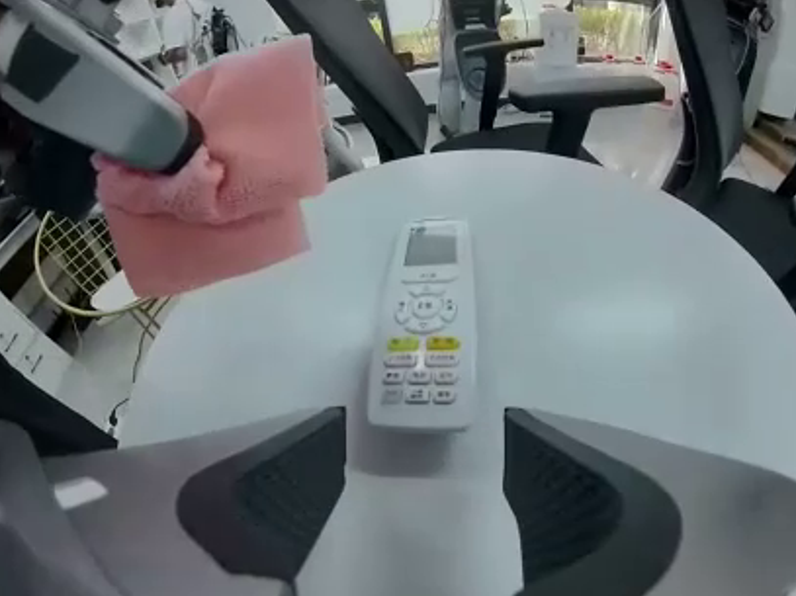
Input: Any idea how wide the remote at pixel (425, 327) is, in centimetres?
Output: I'd put it at 5.1 cm.
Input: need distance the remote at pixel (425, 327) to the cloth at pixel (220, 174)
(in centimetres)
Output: I get 11.7 cm.
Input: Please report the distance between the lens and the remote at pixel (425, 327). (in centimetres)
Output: Depth: 15.4 cm.
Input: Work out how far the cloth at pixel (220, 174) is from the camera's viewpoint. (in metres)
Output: 0.091 m or so.
